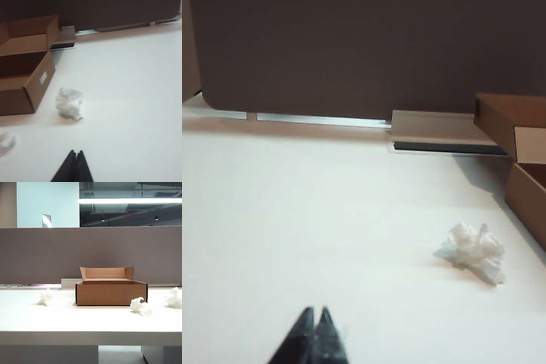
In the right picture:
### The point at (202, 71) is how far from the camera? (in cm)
73.7 cm

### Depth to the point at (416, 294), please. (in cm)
33.6 cm

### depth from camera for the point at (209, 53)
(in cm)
71.9 cm

